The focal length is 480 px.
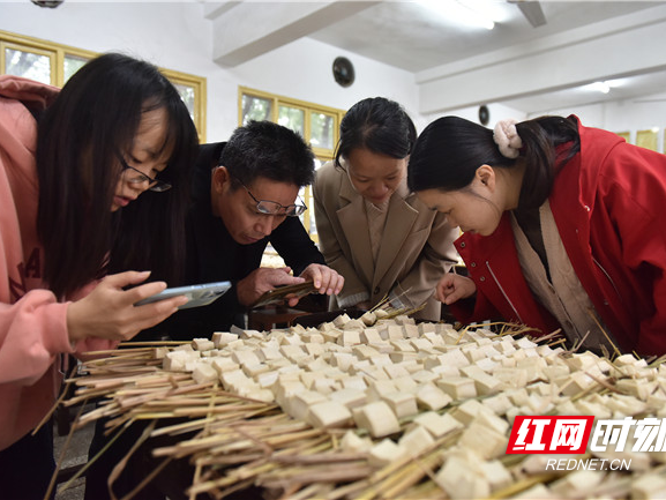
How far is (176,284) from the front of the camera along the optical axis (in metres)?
1.55

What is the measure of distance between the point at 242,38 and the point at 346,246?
13.8 feet

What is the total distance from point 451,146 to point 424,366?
72 cm

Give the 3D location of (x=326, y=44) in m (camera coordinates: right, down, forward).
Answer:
(-0.11, -3.20, 7.53)

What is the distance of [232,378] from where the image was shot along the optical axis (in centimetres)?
101

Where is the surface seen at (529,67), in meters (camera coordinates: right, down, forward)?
(3.09, -2.87, 7.61)

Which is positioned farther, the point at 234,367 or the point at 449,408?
the point at 234,367

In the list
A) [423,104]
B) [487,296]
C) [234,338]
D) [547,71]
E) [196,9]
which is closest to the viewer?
[234,338]

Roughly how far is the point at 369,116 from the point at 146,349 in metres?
1.28

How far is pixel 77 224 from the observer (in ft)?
3.82

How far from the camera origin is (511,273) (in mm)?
1683

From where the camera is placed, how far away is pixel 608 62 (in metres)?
6.75

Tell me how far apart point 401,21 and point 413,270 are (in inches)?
208

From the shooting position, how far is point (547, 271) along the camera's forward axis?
1621 millimetres

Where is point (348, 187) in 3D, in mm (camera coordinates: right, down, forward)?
(76, -314, 2438)

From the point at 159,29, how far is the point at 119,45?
55 centimetres

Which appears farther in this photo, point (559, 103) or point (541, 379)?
point (559, 103)

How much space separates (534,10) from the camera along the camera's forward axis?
18.8 feet

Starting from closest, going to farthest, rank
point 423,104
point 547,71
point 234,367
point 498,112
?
point 234,367 → point 547,71 → point 423,104 → point 498,112

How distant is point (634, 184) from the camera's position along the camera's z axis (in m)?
1.32

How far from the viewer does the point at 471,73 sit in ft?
27.5

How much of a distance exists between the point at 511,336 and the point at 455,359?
42 cm

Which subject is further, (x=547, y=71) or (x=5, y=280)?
(x=547, y=71)
